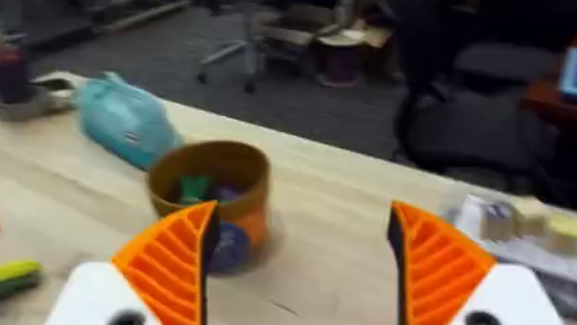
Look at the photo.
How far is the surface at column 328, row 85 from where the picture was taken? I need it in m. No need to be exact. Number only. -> 2.7
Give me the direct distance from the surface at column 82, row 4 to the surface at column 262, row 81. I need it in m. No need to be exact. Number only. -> 1.5
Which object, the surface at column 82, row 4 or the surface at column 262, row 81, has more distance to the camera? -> surface at column 82, row 4
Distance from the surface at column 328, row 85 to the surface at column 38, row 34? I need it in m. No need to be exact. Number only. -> 1.8
